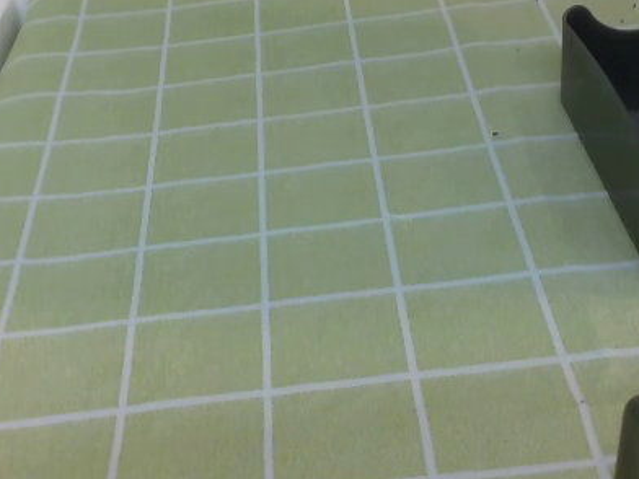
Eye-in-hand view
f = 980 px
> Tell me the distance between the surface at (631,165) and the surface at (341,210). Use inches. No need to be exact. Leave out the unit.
4
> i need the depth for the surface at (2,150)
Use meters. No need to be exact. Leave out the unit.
0.46
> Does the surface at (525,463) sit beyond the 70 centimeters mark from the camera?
No.
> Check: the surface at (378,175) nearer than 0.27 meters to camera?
No.
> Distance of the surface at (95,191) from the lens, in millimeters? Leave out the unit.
432
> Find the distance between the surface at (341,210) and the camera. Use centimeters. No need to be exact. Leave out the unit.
40
